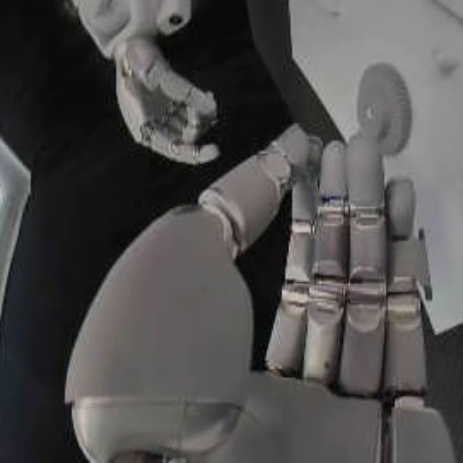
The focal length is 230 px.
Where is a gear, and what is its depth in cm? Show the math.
Pixel: (385, 99)
Endpoints: (384, 64), (384, 156)
Apparent size = 156 - 64 = 92 px
Real size ≈ 5.8 cm
Distance = focal length · real size / apparent size = 230 · 5.8 / 92 = 14.5 cm
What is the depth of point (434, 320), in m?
0.165
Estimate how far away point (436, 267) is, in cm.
15.2
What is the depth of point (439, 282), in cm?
15.1
